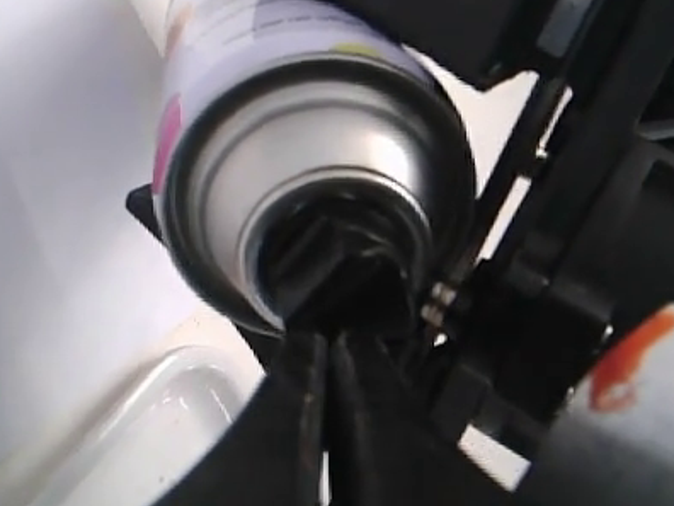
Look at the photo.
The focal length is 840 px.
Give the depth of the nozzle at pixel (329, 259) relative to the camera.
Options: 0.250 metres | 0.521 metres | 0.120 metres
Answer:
0.120 metres
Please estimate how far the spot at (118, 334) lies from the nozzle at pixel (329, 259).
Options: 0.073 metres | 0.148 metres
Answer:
0.148 metres
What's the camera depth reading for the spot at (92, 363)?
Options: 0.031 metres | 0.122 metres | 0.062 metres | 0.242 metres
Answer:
0.242 metres
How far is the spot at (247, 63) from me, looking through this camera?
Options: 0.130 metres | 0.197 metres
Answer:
0.130 metres
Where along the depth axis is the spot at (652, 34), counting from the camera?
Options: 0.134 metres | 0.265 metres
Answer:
0.134 metres
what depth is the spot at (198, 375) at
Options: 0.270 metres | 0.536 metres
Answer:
0.270 metres
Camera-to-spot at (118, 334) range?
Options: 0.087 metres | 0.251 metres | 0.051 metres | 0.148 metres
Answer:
0.251 metres
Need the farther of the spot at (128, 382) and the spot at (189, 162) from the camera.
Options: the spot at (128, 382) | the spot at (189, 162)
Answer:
the spot at (128, 382)
